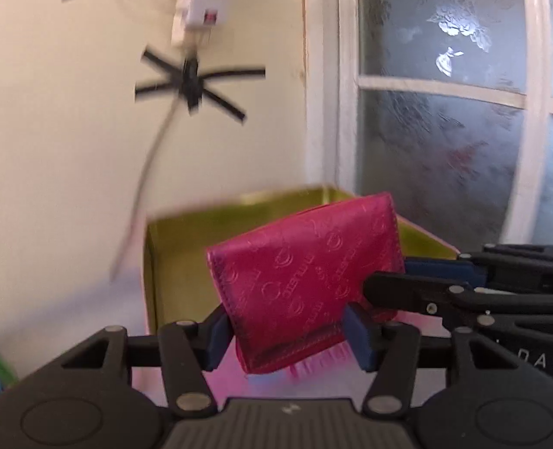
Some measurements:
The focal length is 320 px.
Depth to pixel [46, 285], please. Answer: 36.6 centimetres
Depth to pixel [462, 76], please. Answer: 40.6 centimetres
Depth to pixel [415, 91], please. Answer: 48.0 centimetres
